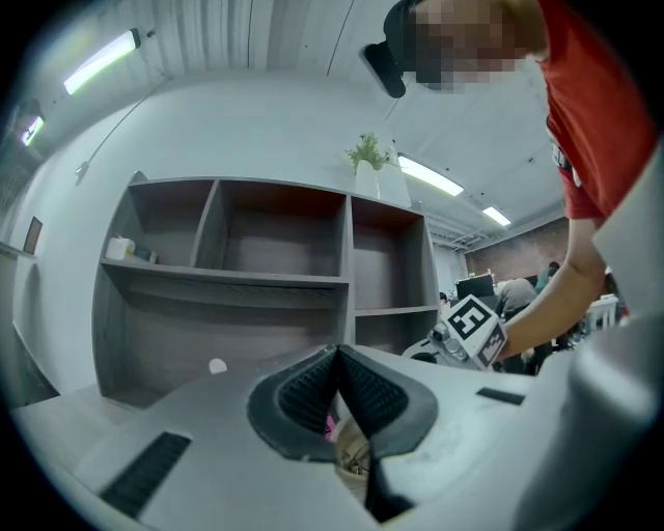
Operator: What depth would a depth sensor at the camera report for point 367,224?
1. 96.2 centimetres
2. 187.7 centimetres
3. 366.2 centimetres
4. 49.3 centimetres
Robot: 4.
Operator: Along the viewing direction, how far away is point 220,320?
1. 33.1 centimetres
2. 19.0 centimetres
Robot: 1.
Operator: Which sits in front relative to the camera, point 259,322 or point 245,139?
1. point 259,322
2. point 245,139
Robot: 1.
